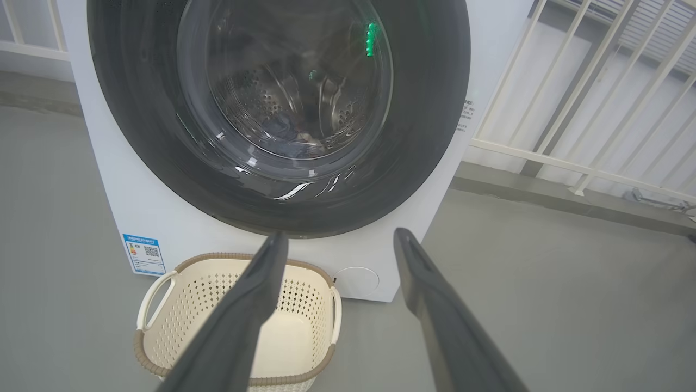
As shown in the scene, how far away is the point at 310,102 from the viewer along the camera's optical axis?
40.1cm

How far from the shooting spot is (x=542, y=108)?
1.24m

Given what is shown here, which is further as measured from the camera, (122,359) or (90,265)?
(90,265)

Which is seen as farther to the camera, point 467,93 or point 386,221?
point 386,221

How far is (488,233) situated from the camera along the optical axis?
39.73 inches

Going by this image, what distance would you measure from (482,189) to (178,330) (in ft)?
4.33

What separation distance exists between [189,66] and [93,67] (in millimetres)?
116

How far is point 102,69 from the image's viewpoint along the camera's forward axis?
27.2 cm

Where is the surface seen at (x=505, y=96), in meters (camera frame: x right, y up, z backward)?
(0.718, 0.434, -1.196)

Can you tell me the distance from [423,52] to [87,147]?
3.364 ft

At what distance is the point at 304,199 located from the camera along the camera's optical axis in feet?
1.39

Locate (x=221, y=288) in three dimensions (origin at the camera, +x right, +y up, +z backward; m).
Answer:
(-0.244, -0.187, -0.505)

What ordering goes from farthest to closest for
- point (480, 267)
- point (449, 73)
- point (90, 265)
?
1. point (480, 267)
2. point (90, 265)
3. point (449, 73)

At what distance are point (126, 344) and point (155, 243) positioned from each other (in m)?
0.17

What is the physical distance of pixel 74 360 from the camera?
15.52 inches

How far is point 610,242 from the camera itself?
1.17m

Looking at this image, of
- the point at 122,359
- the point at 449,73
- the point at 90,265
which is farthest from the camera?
the point at 90,265

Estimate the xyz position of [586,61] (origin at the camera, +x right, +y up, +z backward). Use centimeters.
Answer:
(107.7, 58.9, -114.6)

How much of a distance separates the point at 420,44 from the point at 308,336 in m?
0.54

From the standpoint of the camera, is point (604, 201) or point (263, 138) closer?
point (263, 138)

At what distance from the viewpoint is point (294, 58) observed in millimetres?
368

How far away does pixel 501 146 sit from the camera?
1.28 metres

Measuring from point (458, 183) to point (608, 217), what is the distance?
866 millimetres
